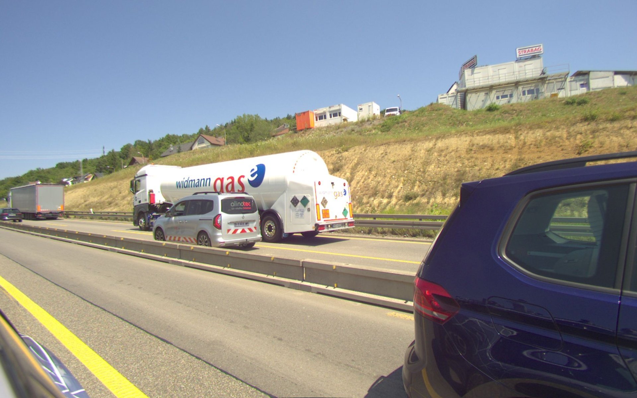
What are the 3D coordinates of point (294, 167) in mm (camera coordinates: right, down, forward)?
(-655, -1024, 11623)

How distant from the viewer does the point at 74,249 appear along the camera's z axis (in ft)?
37.1

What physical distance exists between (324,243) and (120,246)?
6.63m

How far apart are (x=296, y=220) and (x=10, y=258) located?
28.2ft

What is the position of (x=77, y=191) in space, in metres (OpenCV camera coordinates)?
(-50.57, -1.34, 70.81)

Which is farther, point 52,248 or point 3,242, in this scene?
point 3,242

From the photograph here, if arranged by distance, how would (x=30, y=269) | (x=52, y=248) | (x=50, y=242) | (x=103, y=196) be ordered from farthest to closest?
(x=103, y=196) → (x=50, y=242) → (x=52, y=248) → (x=30, y=269)

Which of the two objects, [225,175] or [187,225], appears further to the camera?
[225,175]

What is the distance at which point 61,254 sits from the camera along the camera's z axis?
10448mm

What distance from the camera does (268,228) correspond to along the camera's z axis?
990cm

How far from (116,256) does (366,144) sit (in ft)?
72.7

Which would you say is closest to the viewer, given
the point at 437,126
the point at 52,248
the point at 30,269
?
the point at 30,269

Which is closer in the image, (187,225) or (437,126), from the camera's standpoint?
(187,225)

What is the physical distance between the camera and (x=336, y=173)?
1196 centimetres

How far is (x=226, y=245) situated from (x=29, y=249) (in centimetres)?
830

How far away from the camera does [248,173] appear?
43.3 ft

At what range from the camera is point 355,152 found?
27188 mm

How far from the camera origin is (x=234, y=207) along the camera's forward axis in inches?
354

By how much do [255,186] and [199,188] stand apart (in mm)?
3905

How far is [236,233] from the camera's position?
9.01 metres

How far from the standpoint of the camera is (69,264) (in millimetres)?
8527

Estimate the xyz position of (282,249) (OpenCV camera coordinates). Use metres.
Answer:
(-0.96, 1.58, 10.38)

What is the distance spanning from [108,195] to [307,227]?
173 ft
